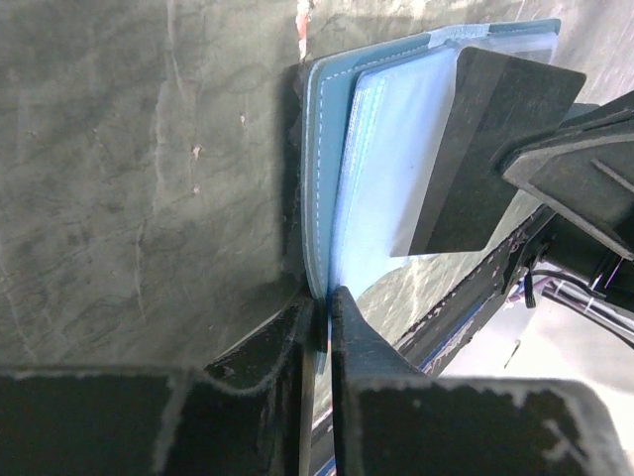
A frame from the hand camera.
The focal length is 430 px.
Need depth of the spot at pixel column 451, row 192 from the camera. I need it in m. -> 0.174 m
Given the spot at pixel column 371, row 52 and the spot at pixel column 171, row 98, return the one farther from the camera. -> the spot at pixel column 371, row 52
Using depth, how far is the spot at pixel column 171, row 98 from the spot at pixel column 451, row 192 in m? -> 0.122 m
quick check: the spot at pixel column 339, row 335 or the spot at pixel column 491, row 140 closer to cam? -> the spot at pixel column 339, row 335
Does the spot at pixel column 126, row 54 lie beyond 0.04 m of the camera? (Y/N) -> Y
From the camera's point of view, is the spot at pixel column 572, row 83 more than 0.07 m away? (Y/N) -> Y
